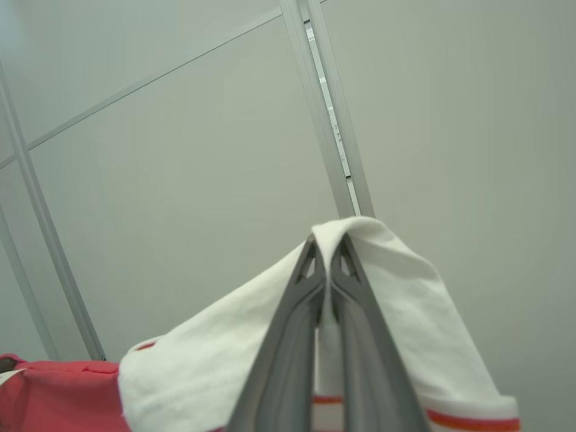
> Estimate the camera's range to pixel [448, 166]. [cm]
The camera is 49.6 cm from pixel [448, 166].
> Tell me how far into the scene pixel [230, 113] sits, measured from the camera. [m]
The depth is 0.627 m.
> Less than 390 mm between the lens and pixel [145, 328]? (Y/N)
N
